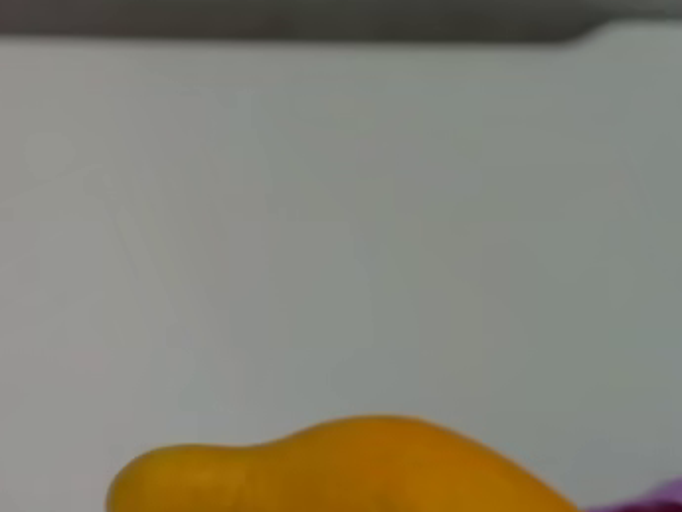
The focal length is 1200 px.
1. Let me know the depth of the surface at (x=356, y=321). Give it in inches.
17.2
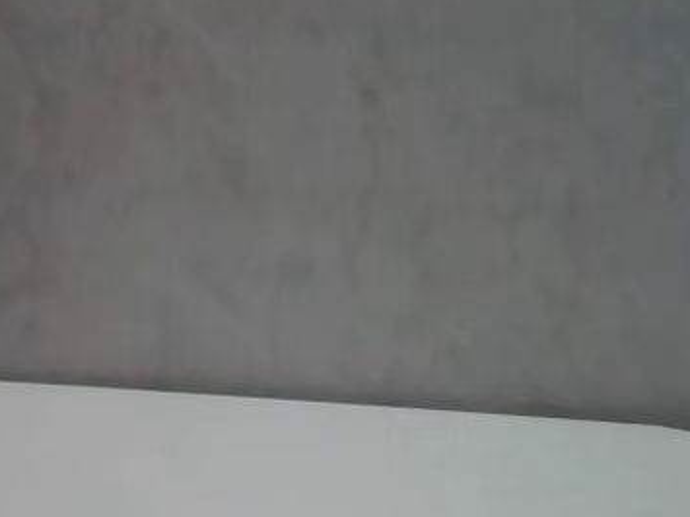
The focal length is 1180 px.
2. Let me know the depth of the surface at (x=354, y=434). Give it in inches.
20.6
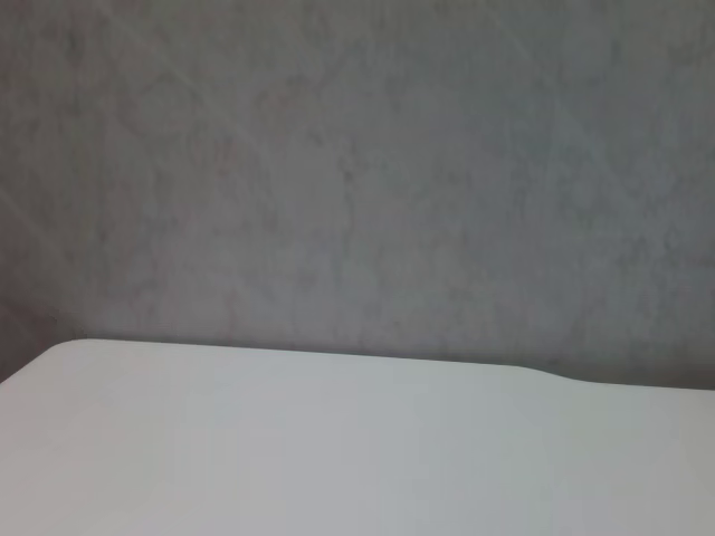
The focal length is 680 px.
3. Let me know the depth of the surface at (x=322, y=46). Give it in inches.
19.3
